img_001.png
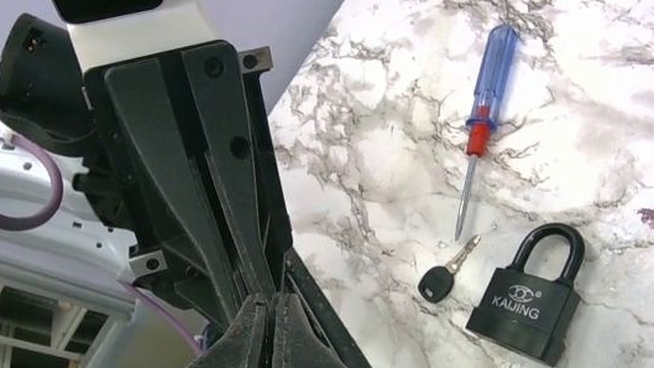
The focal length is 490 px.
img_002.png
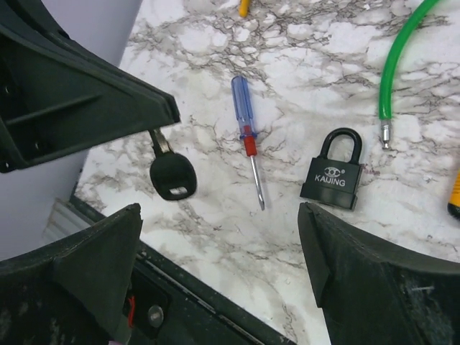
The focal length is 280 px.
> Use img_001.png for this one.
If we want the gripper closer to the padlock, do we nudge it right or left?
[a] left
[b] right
b
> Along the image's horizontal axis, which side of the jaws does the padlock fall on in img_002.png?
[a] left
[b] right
b
